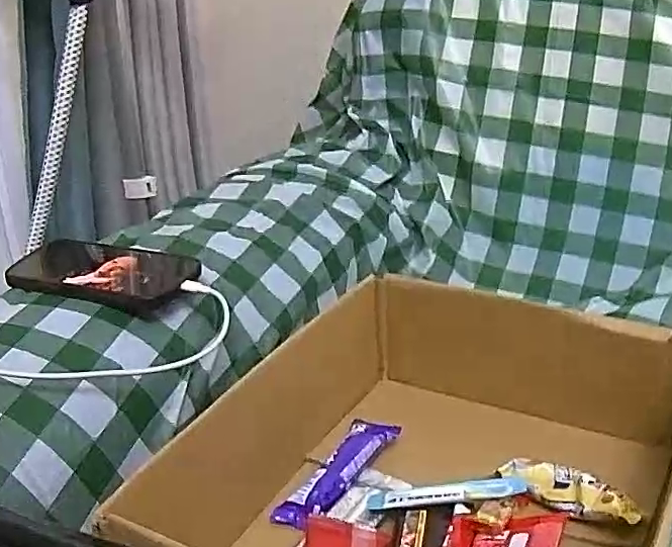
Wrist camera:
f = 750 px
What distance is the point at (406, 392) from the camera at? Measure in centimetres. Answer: The depth is 65.2cm.
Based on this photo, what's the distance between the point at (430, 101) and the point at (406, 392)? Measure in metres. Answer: I'd say 0.395m.
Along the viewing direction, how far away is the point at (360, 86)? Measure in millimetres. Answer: 934mm from the camera.
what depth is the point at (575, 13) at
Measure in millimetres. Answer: The point at (575, 13) sits about 804mm away.
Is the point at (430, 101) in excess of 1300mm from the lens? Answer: nope
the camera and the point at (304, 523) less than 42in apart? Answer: yep
